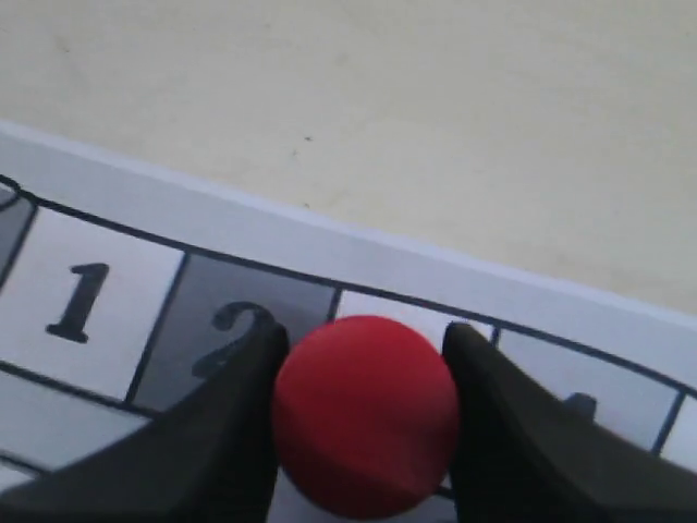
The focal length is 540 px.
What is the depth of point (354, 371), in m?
0.097
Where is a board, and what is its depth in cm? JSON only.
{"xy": [142, 269], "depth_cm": 15.5}
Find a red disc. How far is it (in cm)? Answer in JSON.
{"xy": [366, 409], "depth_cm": 9.4}
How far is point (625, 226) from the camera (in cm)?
15.9
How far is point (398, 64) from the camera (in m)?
0.174
